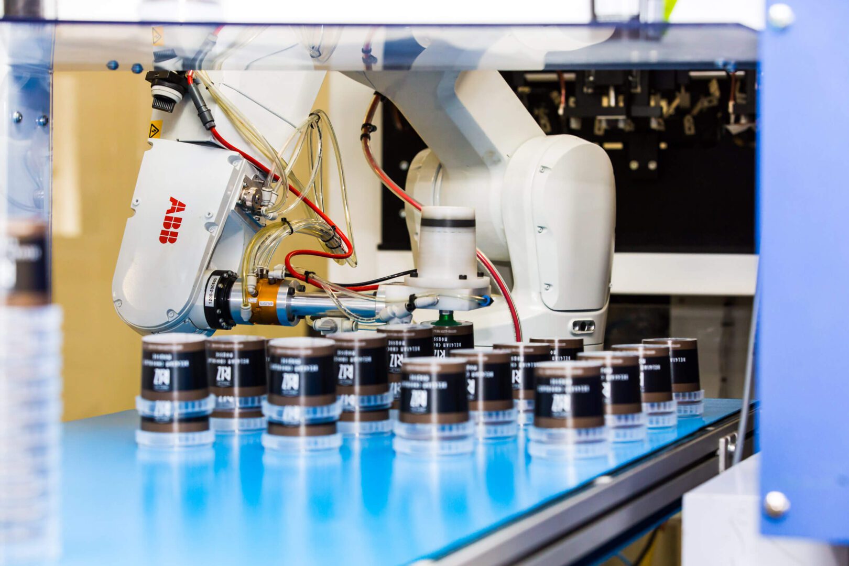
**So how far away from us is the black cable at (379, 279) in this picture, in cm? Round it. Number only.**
180

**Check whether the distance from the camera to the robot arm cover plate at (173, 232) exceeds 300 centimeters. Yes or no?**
No.

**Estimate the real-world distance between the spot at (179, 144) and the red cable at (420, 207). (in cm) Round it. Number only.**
41

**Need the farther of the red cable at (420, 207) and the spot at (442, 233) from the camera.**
red cable at (420, 207)

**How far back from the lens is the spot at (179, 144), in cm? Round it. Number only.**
157

